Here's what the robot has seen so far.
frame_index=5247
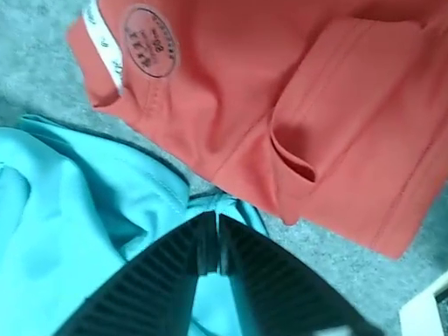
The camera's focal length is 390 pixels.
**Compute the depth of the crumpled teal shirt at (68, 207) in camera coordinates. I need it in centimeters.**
23.0

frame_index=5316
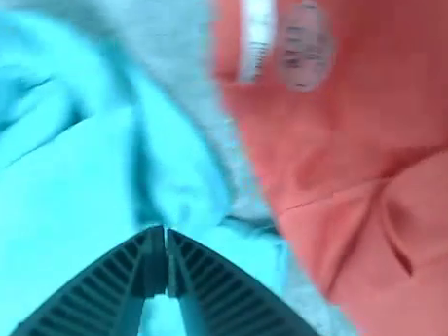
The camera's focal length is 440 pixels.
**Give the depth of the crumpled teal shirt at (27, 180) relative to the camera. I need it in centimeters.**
20.3

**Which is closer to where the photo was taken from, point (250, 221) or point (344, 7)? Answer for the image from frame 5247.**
point (344, 7)

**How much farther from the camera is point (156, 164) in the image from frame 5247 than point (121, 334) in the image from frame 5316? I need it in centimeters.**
13.8

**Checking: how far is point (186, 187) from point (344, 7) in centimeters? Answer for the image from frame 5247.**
12.8

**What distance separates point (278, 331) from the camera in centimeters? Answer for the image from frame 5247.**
8.2

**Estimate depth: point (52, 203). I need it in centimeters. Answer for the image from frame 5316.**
21.1

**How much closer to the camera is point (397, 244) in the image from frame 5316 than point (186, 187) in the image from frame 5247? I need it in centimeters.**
3.3

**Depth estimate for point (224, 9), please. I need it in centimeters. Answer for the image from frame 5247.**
19.6

